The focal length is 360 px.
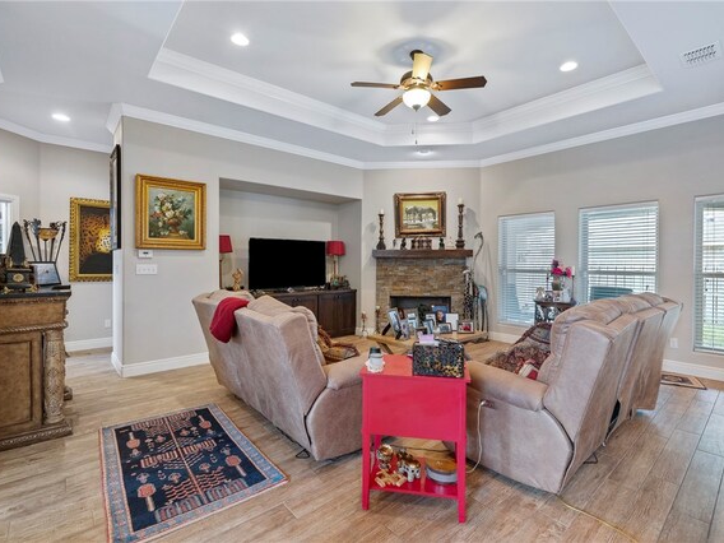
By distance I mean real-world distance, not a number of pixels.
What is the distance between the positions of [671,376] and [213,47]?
5988 mm

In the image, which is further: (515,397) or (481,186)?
(481,186)

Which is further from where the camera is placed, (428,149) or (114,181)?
(428,149)

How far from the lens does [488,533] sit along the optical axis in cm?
174

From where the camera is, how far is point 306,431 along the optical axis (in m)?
2.28

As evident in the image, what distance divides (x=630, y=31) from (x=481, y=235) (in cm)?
351

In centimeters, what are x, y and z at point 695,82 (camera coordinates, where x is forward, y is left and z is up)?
(341, -323, 183)

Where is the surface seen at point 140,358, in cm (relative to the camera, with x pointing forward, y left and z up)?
(423, 253, -100)

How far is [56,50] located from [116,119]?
1182 millimetres

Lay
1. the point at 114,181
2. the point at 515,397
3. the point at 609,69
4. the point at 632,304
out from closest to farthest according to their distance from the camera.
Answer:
the point at 515,397 → the point at 632,304 → the point at 609,69 → the point at 114,181

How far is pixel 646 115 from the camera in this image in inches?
165

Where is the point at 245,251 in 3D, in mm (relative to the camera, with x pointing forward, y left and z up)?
(5808, 1838, 315)

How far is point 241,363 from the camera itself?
2860mm

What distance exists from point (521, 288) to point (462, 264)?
1.03 metres

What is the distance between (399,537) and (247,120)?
4.46 metres

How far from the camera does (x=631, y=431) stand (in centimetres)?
277

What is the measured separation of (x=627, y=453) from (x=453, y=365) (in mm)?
1717

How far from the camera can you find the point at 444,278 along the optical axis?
243 inches

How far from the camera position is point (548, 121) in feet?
14.7

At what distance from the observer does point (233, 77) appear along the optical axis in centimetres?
395

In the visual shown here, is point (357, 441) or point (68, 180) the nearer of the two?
point (357, 441)

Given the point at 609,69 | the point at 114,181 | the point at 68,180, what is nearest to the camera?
the point at 609,69

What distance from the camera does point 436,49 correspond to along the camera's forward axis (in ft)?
11.1
